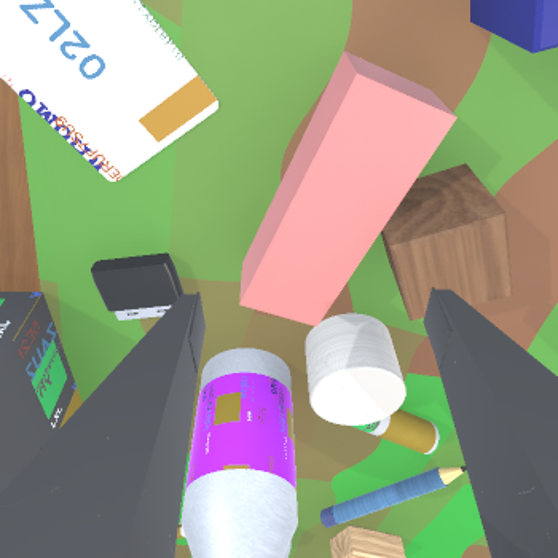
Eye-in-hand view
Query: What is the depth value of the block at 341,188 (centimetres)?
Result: Close to 14.3cm.
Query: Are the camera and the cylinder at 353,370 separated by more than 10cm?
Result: yes
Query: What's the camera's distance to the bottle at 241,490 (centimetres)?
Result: It's 18.2cm away.
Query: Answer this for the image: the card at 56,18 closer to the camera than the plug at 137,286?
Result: yes
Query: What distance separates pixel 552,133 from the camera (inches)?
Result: Looks like 6.2in.
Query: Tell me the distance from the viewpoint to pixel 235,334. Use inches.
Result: I'd estimate 8.9in.
